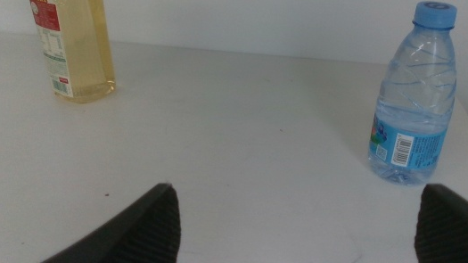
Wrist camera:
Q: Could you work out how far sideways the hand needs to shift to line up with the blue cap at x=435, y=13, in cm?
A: 11.4 right
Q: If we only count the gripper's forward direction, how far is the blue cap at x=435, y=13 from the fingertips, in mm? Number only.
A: 220
